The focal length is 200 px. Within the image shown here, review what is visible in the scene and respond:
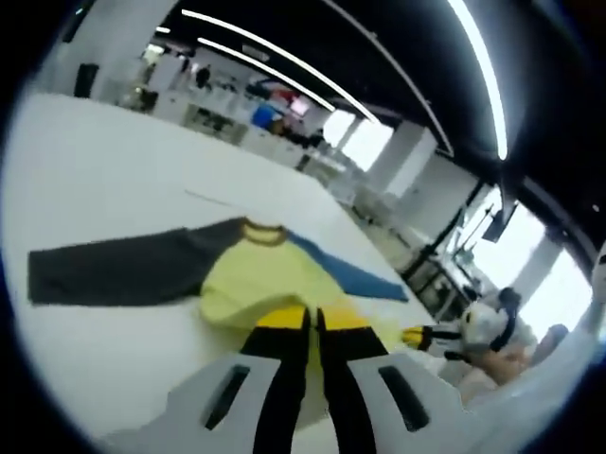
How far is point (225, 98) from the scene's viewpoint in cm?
181.7

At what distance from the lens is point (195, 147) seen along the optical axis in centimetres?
66.9

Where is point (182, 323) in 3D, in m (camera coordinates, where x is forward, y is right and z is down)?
(0.193, -0.163, 0.129)

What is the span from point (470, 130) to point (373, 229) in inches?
113.37

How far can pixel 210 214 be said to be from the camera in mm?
414

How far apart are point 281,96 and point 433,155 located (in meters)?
4.924

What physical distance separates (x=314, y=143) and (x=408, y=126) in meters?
2.301

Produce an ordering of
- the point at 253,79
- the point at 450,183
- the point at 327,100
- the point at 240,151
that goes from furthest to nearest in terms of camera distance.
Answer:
the point at 327,100 → the point at 253,79 → the point at 450,183 → the point at 240,151

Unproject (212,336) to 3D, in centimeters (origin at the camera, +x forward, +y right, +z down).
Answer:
(20.4, -12.6, 14.7)

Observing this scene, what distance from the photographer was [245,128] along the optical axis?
2.157 metres

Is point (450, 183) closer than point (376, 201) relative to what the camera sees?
No

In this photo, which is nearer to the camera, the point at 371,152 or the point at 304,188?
the point at 304,188

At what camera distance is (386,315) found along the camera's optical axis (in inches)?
17.71

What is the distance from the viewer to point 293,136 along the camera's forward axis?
250.0 centimetres

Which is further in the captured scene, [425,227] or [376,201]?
[425,227]

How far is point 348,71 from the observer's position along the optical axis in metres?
3.495

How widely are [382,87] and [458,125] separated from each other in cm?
178.3

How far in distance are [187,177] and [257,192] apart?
23.7 cm

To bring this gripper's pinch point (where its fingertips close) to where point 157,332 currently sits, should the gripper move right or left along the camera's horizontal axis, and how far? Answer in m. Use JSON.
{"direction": "left", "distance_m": 0.180}

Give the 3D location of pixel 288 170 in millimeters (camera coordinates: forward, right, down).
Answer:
(1102, -127, -285)

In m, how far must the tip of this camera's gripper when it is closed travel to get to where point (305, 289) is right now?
0.272

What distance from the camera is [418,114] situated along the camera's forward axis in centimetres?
349.2

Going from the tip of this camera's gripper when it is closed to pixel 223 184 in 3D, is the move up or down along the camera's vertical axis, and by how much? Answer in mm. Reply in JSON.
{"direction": "up", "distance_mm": 161}

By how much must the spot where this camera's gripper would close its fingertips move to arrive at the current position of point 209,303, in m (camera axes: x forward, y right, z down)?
(0.116, -0.139, 0.064)

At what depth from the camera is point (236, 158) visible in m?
0.815

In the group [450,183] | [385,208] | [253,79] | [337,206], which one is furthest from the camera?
[253,79]

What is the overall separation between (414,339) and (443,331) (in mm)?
62
